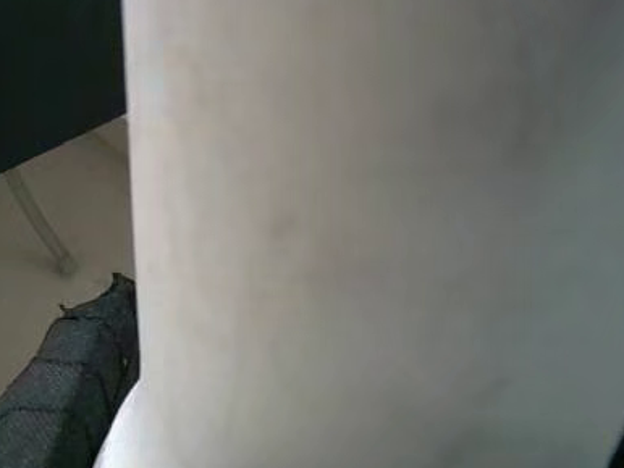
(1) Less than 4 cm between the lens and the spot at pixel 222,97? Return a boolean.
Solution: false
(2) What's the z-distance of the spot at pixel 324,275 from the camera? No need to be exact.
Solution: 5 cm
(3) Distance between the spot at pixel 243,302 and the spot at pixel 353,121 please
No need to be exact.
Solution: 2 cm
(4) Compute the norm of the vector from the spot at pixel 222,97 to the spot at pixel 241,320. No need to be exact.
Solution: 2 cm
(5) What's the camera's distance to the spot at pixel 471,196? No need to be exact.
Solution: 5 cm
(6) Is the spot at pixel 241,320 more distant from the camera than 10 cm? Return a boolean.
Solution: false
(7) How far from the camera would you say the spot at pixel 122,415 is? No need to be exact.
Solution: 7 cm
(8) Any idea how far the spot at pixel 324,275 is from the spot at pixel 122,415? No need to be exact.
Solution: 3 cm
